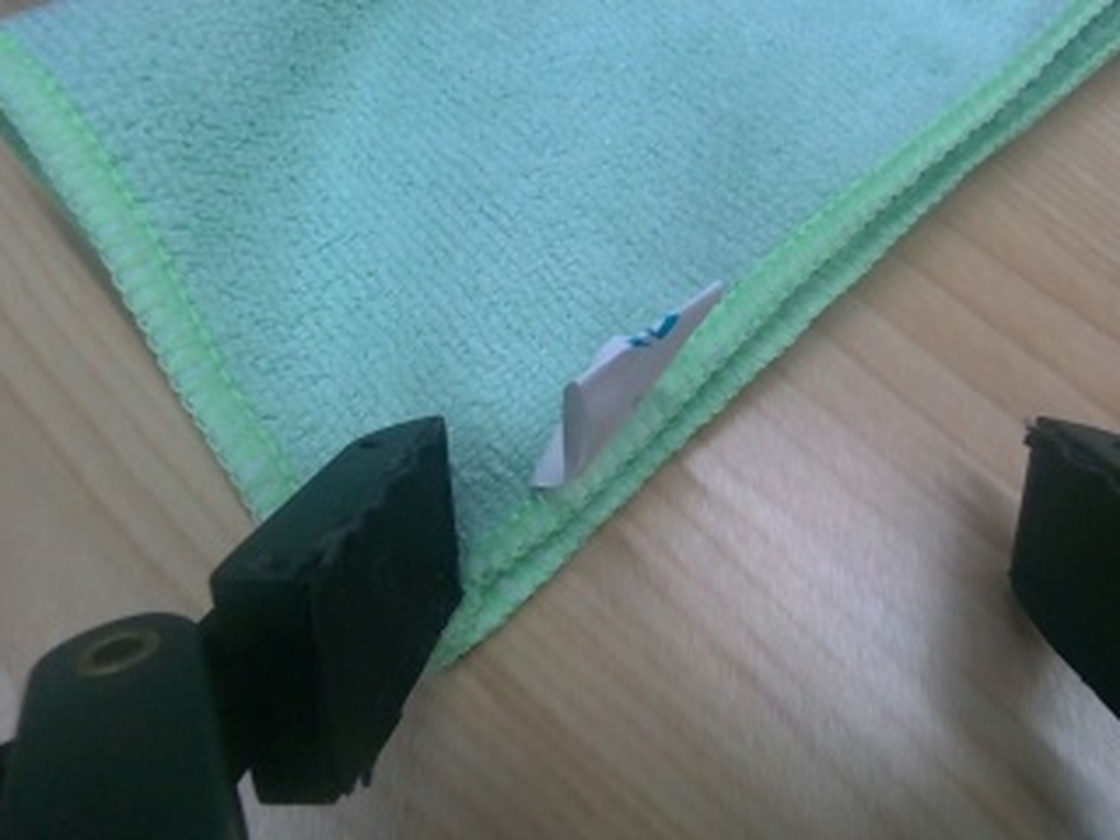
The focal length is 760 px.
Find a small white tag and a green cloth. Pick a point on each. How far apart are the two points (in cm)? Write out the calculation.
Small white tag: pixel (607, 390), depth ≈ 8.6 cm
Green cloth: pixel (400, 194), depth ≈ 10.8 cm
Difference across the image ≈ 4.2 cm
Depth difference = 10.8 − 8.6 = 2.2 cm
Straight-line distance = √(difference across the image² + depth difference²) = √(4.2² + 2.2²) = 4.7 cm
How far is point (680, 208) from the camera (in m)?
0.11
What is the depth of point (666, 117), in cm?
11.4
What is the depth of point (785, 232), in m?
0.12
